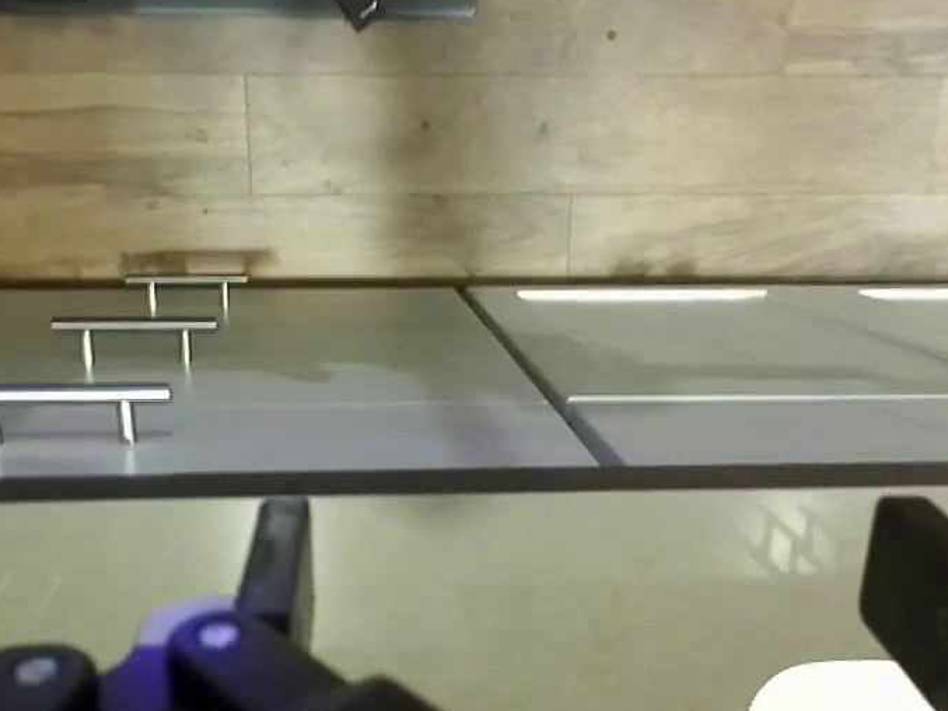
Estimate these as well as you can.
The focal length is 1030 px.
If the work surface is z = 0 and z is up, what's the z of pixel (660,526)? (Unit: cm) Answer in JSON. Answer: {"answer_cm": 0.0}
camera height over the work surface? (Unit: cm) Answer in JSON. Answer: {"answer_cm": 46.5}
